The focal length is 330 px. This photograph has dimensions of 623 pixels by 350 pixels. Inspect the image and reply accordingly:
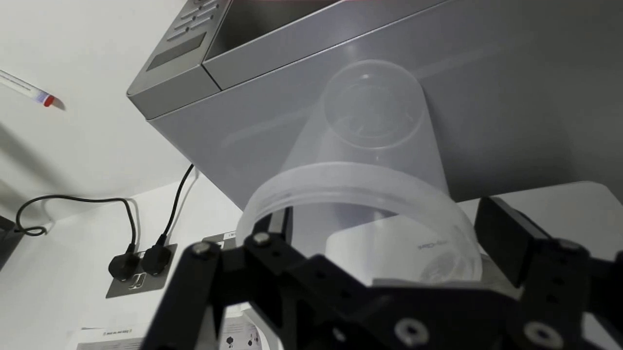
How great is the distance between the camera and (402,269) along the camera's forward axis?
26.9cm

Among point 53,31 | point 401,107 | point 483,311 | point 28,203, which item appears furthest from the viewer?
point 28,203

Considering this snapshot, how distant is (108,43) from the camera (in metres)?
0.50

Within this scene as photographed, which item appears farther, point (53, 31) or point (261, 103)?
point (53, 31)

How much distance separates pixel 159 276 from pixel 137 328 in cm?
8.6

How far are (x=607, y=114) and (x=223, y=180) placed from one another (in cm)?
31.0

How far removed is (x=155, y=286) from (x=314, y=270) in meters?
0.58

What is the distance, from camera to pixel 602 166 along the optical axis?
0.918ft

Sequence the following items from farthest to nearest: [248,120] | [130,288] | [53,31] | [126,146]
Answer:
[126,146]
[130,288]
[53,31]
[248,120]

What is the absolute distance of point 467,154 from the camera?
27.5 centimetres

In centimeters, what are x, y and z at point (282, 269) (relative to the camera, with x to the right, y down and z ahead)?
(-0.7, 2.8, 10.0)

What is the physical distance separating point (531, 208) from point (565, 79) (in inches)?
3.82

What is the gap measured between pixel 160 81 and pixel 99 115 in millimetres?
452

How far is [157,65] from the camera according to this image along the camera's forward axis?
26.7 centimetres

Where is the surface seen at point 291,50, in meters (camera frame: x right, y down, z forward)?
(-0.010, -0.081, 0.216)

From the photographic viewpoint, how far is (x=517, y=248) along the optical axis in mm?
125

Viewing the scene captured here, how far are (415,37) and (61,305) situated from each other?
31.60 inches

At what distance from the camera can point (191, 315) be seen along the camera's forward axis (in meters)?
0.08

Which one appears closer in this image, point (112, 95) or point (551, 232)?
point (551, 232)

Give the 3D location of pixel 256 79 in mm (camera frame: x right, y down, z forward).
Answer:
(-35, -67, 233)

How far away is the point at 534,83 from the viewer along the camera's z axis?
0.735ft

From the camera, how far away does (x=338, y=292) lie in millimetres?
86

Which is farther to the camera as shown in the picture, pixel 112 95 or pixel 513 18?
pixel 112 95
